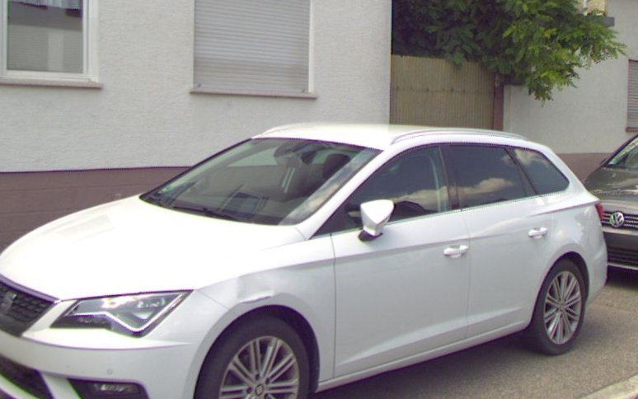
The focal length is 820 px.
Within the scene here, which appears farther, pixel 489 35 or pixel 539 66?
pixel 489 35

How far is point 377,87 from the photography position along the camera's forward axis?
1187 centimetres

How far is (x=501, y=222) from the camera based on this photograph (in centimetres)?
501

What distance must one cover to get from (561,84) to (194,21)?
26.4 ft

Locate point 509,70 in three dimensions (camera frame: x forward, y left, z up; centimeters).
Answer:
(1342, -311, 205)

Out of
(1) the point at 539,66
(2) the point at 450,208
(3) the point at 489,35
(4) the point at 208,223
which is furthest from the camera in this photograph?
(3) the point at 489,35

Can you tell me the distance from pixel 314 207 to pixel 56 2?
18.7 ft

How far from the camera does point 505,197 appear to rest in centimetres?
502

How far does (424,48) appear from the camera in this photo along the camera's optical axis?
13.8 metres

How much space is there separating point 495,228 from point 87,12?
18.5ft

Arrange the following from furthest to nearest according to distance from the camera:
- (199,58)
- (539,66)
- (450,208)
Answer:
1. (539,66)
2. (199,58)
3. (450,208)

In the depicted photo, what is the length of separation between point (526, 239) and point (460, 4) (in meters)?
8.89

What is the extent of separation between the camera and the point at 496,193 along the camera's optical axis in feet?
16.6

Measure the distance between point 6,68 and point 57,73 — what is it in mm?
559

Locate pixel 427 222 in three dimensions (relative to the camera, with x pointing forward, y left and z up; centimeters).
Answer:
(452, -58, -12)

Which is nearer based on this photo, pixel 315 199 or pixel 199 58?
pixel 315 199

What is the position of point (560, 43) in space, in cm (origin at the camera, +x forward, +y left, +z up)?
(1232, -361, 227)

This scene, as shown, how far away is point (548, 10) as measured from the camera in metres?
12.8

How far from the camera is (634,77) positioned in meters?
17.0

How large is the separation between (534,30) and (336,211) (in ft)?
29.9

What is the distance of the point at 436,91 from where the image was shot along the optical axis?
1306 cm

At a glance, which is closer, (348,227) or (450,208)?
(348,227)

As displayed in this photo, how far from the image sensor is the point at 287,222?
157 inches
